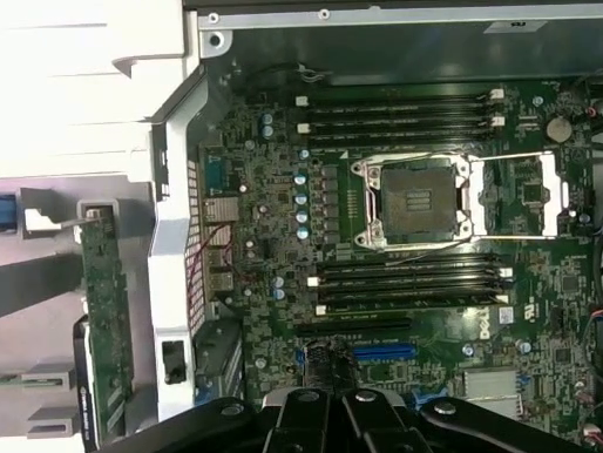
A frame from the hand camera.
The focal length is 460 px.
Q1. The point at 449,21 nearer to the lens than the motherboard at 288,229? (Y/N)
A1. Y

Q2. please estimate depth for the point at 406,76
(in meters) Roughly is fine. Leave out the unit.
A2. 0.34

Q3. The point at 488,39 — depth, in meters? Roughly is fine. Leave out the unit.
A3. 0.26

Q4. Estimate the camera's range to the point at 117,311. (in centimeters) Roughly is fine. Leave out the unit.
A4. 33

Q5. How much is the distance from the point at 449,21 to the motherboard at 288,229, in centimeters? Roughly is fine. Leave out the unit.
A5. 19

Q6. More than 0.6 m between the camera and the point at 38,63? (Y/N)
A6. N

